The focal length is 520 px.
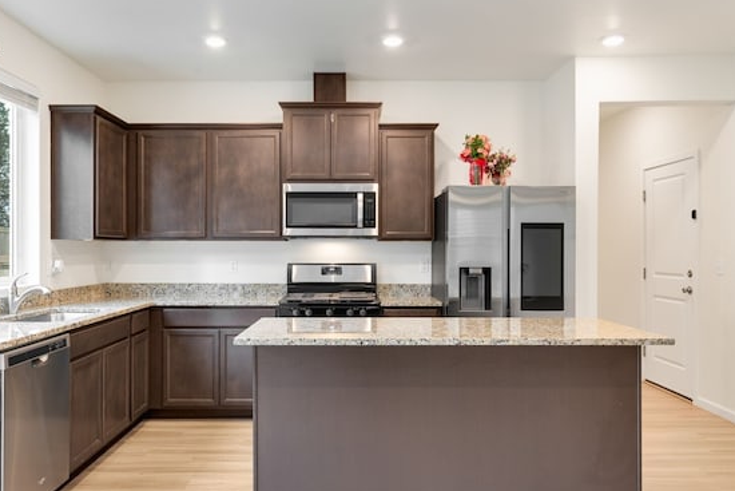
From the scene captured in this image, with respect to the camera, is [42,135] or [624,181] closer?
[42,135]

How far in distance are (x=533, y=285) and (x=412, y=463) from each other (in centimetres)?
189

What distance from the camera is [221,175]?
4.20 metres

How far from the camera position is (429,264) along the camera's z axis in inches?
178

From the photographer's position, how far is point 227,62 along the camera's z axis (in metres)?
4.01

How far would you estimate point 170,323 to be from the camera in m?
3.95

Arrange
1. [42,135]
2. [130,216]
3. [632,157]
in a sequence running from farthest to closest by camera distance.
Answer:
[632,157], [130,216], [42,135]

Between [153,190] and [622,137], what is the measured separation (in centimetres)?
462

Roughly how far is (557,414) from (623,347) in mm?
419

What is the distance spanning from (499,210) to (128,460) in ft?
9.63

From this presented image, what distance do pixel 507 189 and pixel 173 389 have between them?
292cm

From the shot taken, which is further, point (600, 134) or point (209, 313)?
point (600, 134)

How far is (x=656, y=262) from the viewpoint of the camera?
4867mm

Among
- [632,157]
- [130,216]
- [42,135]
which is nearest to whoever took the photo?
[42,135]

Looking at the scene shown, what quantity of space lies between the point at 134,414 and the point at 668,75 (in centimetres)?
465

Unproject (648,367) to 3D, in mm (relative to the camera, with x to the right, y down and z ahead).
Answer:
(2723, 1178, 5020)

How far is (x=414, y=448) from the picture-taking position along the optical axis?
2351 millimetres

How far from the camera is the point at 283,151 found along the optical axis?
4.12m

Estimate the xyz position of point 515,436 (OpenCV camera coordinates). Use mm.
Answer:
(667, 863, 2342)

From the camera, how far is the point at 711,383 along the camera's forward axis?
413cm

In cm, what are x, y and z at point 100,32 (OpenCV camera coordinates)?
(-178, -142, 346)

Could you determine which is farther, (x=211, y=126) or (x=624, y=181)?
(x=624, y=181)

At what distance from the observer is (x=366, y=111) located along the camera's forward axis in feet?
13.4
